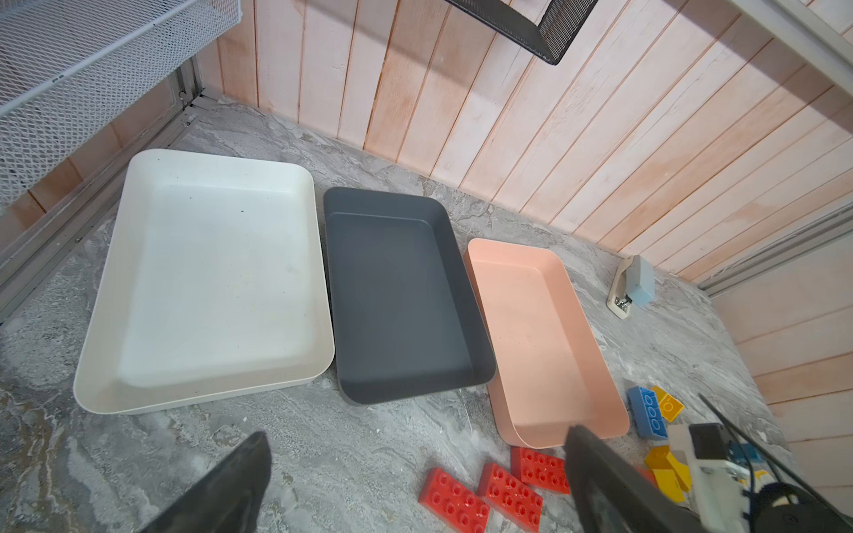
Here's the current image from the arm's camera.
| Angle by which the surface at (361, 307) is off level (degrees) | 2 |
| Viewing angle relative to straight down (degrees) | 42 |
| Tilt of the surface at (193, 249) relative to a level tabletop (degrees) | 0 |
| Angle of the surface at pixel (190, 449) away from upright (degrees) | 90 |
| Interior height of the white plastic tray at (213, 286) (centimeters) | 3.7 |
